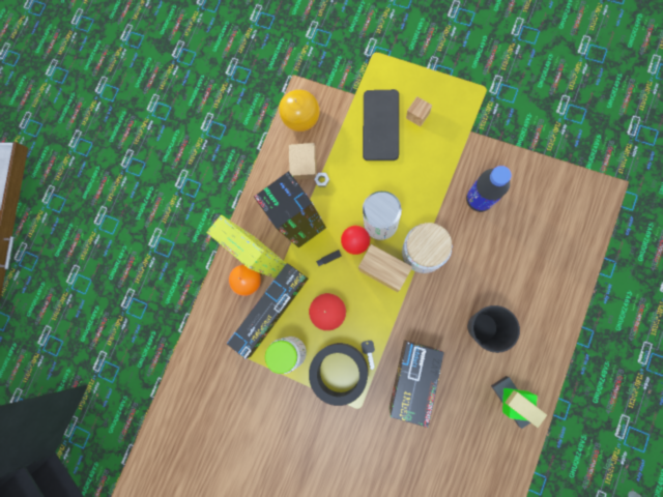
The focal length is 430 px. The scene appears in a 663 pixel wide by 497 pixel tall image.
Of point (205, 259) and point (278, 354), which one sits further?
point (205, 259)

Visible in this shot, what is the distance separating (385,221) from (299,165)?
0.777ft

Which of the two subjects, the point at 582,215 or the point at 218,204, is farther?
the point at 218,204

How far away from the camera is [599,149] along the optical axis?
5.168 feet

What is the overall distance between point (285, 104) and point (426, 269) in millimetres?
418

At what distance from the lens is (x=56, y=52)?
1.886 m

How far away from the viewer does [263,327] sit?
797 mm

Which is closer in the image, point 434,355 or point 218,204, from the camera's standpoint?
point 434,355

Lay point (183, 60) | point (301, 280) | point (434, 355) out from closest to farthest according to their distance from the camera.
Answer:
point (434, 355) < point (301, 280) < point (183, 60)

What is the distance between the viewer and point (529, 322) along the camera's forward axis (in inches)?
31.05

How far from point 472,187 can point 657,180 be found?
119.8 cm

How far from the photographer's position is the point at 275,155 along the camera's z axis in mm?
891

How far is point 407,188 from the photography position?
2.791ft

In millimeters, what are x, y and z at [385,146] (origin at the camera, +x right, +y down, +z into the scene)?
(110, -206, 860)

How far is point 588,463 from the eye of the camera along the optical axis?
4.660 feet

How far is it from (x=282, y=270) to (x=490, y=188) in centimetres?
40.0

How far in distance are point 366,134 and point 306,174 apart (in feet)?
0.492

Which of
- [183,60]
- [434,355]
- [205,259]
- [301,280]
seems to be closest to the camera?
[434,355]

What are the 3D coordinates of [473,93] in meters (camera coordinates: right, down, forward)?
(0.290, -0.315, 0.867)

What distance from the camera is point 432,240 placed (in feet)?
2.410

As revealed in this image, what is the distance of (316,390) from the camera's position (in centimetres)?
76.2

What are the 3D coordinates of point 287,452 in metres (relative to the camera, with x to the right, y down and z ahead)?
(-0.082, 0.383, 0.798)

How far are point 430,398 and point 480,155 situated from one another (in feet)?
1.553
